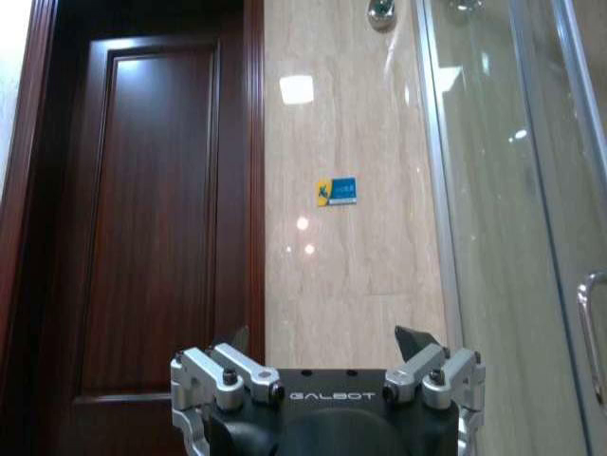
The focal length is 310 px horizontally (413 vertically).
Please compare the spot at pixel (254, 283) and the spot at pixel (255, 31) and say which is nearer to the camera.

The spot at pixel (254, 283).

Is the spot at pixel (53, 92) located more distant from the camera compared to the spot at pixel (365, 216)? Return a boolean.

True

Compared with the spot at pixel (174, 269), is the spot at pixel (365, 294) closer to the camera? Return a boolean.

True

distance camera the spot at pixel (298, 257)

About 34.1 in.

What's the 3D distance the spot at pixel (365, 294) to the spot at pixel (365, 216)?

About 6.5 in.

